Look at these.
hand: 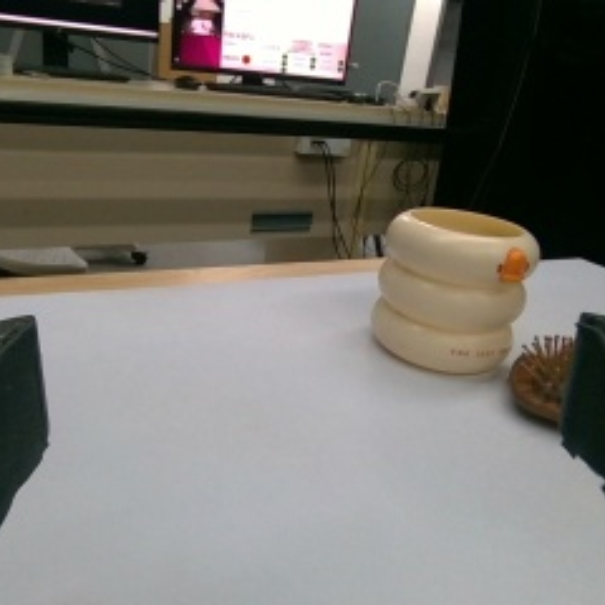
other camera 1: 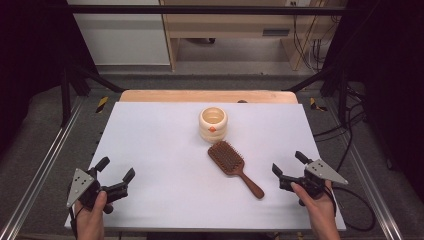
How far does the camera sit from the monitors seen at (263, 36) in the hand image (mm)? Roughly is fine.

1786 mm

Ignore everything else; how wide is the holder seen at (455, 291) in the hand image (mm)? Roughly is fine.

97 mm

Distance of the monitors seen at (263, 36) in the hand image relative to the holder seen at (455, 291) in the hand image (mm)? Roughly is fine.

1671 mm

